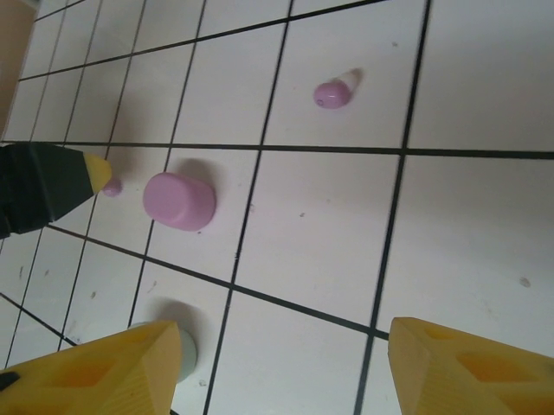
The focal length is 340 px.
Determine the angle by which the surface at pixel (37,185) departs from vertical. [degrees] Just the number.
26
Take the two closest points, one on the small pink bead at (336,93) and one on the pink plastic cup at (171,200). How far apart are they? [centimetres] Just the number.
10
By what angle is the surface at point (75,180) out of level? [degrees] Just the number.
87
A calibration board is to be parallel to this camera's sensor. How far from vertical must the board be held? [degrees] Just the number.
56
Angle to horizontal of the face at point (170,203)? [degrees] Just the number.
8
